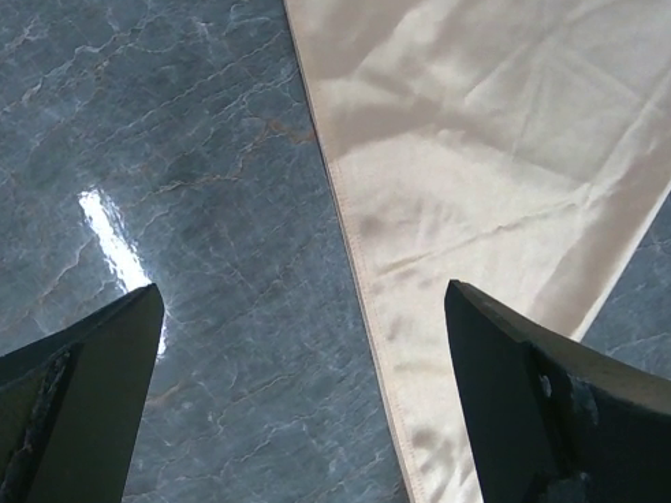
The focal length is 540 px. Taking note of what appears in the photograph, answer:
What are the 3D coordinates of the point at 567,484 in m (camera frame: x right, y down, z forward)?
(0.035, 0.035, 0.083)

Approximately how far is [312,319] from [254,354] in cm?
4.1

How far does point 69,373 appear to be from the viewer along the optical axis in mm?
90

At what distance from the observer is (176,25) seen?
27.6 centimetres

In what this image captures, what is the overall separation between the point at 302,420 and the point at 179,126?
19.9 cm

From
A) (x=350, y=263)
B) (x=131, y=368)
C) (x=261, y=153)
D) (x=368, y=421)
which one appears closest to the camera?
(x=131, y=368)

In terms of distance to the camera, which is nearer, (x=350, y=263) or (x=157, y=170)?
(x=157, y=170)

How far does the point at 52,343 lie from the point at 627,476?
0.10 m

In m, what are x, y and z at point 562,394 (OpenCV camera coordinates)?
(0.035, 0.022, 0.085)

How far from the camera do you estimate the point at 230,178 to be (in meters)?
0.30

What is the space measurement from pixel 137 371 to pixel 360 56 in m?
0.23

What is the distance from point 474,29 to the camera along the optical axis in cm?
31.8

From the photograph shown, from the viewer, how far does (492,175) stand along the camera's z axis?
34.4 centimetres

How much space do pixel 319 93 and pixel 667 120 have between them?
9.55 inches

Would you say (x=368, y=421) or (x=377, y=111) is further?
(x=368, y=421)

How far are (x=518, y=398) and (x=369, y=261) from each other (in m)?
0.23

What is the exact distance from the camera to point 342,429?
0.36 m

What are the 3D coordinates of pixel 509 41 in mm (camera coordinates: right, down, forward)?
(106, -128, 326)

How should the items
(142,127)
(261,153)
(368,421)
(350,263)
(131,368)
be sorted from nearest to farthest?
1. (131,368)
2. (142,127)
3. (261,153)
4. (350,263)
5. (368,421)

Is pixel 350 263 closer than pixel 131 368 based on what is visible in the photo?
No

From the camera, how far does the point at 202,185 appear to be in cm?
29.9

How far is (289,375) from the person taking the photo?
1.114 feet

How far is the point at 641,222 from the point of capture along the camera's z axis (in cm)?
38.2
